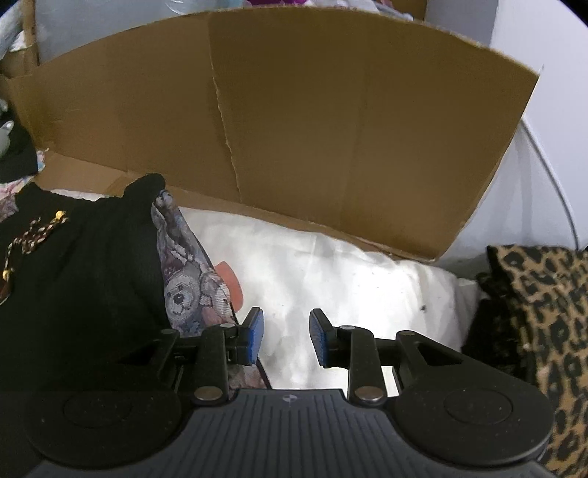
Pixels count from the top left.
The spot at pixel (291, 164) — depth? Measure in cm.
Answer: Around 24.1 centimetres.
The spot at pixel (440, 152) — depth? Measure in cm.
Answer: Around 17.1 centimetres.
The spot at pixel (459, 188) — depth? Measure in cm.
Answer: Around 18.7 centimetres.
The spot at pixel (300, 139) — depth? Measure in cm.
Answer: Around 21.5 centimetres.
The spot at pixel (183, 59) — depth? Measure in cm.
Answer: Around 20.7 centimetres.
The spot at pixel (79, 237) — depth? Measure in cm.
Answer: Around 21.3 centimetres.
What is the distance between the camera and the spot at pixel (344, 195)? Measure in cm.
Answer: About 24.3 centimetres.
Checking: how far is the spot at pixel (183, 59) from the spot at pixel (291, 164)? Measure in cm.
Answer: approx 15.7 centimetres
